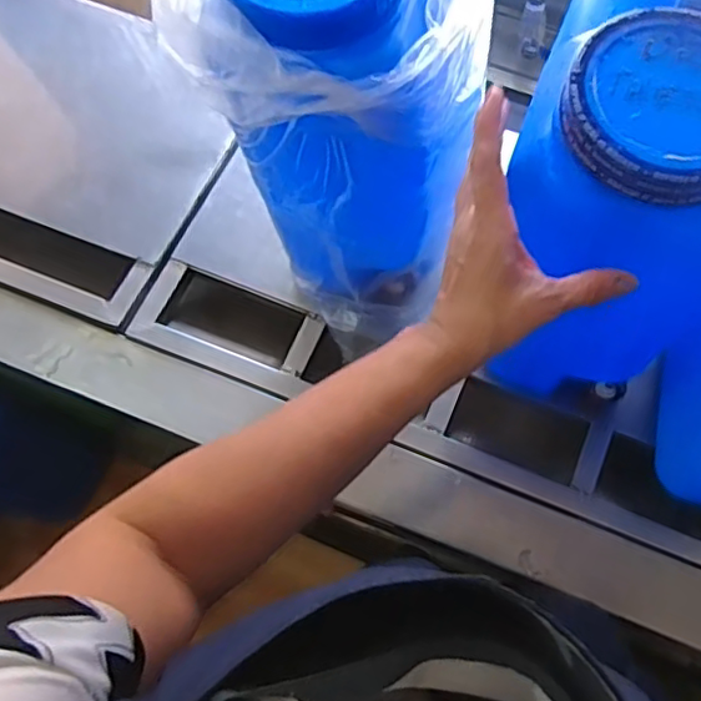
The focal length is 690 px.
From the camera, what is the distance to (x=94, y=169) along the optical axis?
971mm

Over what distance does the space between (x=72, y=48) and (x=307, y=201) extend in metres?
0.640

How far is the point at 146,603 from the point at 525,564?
1.514 feet

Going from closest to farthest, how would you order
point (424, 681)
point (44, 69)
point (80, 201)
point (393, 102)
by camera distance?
point (424, 681) < point (393, 102) < point (80, 201) < point (44, 69)

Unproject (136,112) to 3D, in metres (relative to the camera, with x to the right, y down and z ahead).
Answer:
(-0.278, -0.323, 0.995)

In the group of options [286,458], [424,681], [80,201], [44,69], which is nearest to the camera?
[424,681]

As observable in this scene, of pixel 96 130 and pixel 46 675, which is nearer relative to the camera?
pixel 46 675

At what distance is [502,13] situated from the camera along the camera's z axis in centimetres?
87.8

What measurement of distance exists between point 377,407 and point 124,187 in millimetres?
667

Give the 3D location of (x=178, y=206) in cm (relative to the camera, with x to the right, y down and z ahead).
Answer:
(-20.3, -18.0, 90.7)

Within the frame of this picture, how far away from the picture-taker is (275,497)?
0.380 m

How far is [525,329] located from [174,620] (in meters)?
0.243

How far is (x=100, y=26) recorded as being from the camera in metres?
1.068

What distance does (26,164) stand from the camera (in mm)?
992

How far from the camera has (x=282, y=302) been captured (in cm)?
85.6

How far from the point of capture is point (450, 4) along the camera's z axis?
486 millimetres

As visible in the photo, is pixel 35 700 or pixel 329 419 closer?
pixel 35 700

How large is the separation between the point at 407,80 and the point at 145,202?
54.5 cm

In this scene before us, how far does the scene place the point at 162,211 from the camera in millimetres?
906

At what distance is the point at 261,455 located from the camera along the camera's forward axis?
1.263 feet

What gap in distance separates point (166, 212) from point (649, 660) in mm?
1133

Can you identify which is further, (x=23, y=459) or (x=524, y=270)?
(x=23, y=459)

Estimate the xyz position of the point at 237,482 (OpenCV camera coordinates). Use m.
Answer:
(-0.055, 0.068, 0.375)
